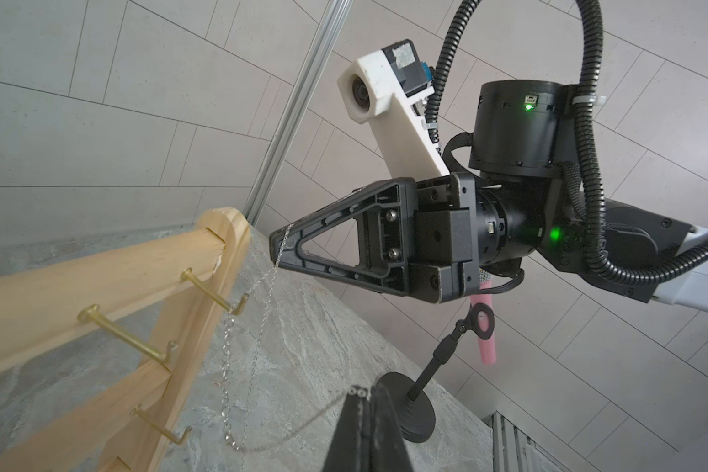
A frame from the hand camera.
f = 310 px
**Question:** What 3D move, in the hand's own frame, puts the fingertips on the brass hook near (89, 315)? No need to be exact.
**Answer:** 9 cm to the left, 2 cm up, 1 cm forward

